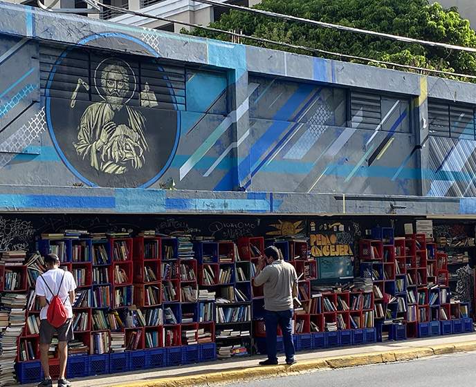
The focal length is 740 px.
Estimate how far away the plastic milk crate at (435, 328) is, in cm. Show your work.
Endpoints: (435, 320), (435, 336)
Physical size ~ 35.1 cm
Apparent size = 336 - 320 = 16 px
Depth = focal length * physical size / apparent size = 740 * 35.1 / 16 = 1623.4 cm
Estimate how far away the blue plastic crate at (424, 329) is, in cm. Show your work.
Endpoints: (423, 322), (423, 337)
Physical size ~ 34.0 cm
Apparent size = 337 - 322 = 15 px
Depth = focal length * physical size / apparent size = 740 * 34.0 / 15 = 1677.3 cm
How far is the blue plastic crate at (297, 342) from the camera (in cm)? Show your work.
Endpoints: (296, 334), (297, 351)
Physical size ~ 32.5 cm
Apparent size = sqrt((297 - 296)**2 + (351 - 334)**2) = 17 px
Depth = focal length * physical size / apparent size = 740 * 32.5 / 17 = 1414.7 cm
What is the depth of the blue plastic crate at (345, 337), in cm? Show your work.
Endpoints: (344, 330), (344, 346)
Physical size ~ 32.9 cm
Apparent size = 346 - 330 = 16 px
Depth = focal length * physical size / apparent size = 740 * 32.9 / 16 = 1521.6 cm
